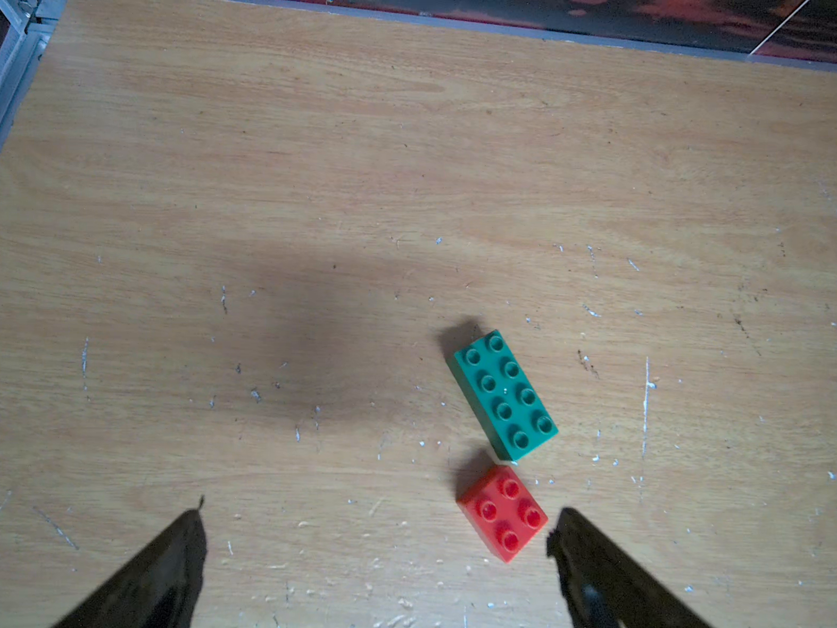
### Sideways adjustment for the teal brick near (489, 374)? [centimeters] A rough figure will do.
right 7

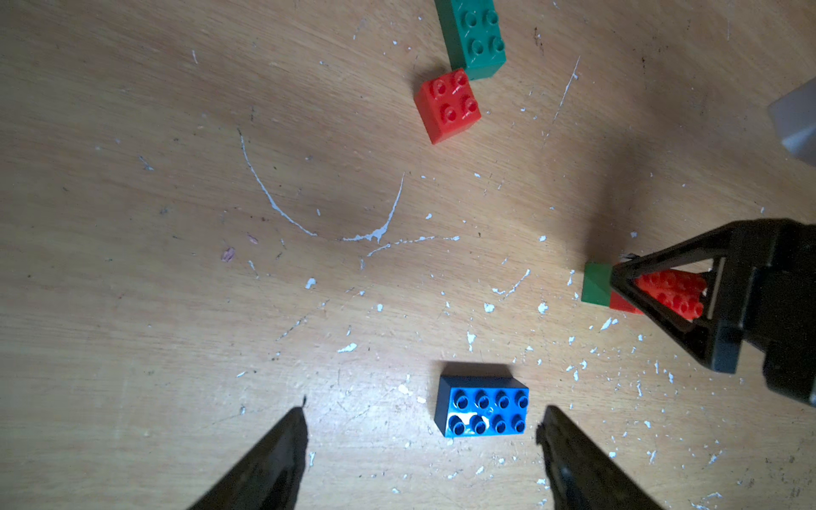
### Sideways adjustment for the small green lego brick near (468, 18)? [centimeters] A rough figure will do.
right 4

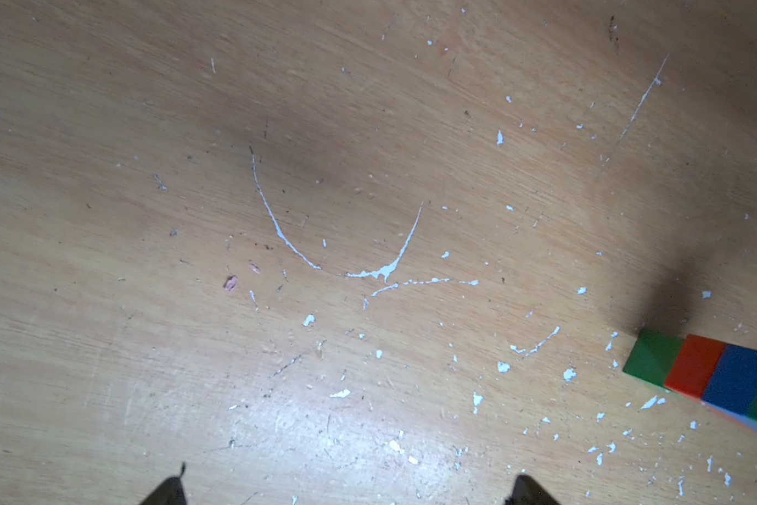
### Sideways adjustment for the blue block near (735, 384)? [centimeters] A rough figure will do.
right 20

